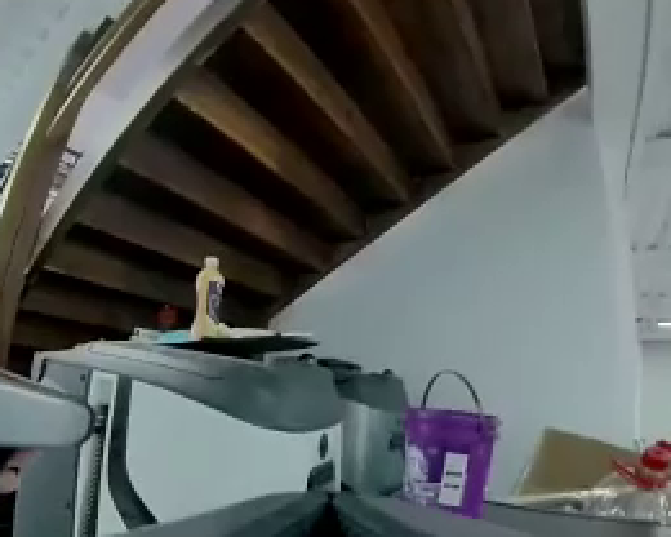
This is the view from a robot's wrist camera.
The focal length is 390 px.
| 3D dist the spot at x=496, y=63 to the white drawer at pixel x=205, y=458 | 1.77 m |
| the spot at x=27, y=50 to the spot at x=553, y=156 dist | 2.91 m |
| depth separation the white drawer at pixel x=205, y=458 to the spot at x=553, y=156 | 1.11 m |
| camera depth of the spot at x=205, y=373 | 0.63 m |
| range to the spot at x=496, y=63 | 1.51 m |
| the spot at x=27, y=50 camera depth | 1.79 m |
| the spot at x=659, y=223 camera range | 2.75 m |
